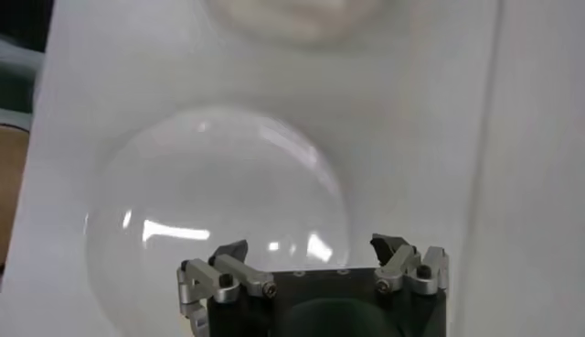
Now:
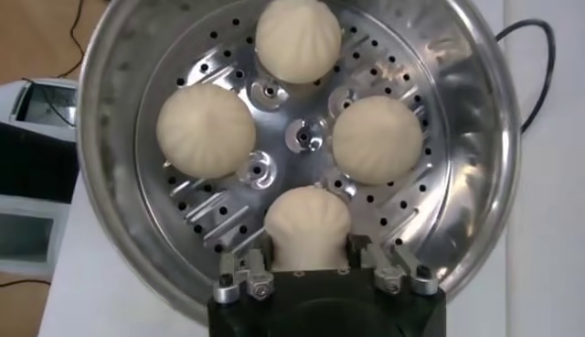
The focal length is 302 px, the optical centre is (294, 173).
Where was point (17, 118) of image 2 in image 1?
out of view
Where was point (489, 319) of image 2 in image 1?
[476, 121]
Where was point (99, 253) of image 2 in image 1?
[103, 0]
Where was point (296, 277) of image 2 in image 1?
on the gripper
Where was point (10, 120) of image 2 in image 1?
out of view
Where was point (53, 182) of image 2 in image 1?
[35, 23]
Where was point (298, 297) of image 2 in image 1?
on the gripper
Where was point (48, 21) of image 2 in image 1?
out of view
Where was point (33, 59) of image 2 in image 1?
out of view
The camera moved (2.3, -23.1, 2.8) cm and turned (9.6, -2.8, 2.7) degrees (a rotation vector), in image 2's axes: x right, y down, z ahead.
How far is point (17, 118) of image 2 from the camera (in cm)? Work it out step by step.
Same point in image 1: out of view, so can't triangulate
Estimated depth ≈ 89.3 cm
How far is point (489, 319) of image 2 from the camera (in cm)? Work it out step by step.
Same point in image 1: (476, 121)
Lens distortion: small
With the camera's turn undone = (476, 121) rotated by (-9.6, 2.8, -2.7) degrees = (492, 162)
Disparity in y = 162 - 319 = -157 px
Pixels from centre = 162 - 173 = -11 px
Depth = (focal length * move down - pixels from centre * move ahead) / disparity = (302 * (-23.1) - (-11) * 2.8) / (-157) = (-6976.2 - (-30.8)) / (-157) = -6945.4 / (-157) = 44.2 cm
